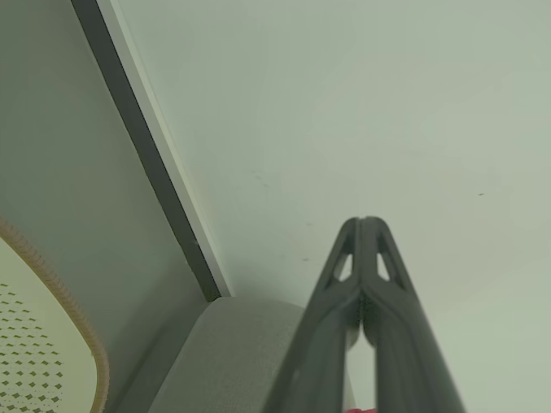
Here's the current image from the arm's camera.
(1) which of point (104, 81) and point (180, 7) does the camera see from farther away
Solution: point (104, 81)
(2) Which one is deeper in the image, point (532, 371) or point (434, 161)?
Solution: point (532, 371)
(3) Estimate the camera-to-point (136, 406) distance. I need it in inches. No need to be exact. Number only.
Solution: 26
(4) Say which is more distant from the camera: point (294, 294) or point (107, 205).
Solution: point (294, 294)
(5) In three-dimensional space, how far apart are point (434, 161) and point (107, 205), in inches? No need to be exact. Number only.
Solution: 22
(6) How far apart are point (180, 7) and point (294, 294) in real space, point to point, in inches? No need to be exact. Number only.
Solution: 22
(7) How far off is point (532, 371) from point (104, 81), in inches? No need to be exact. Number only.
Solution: 41
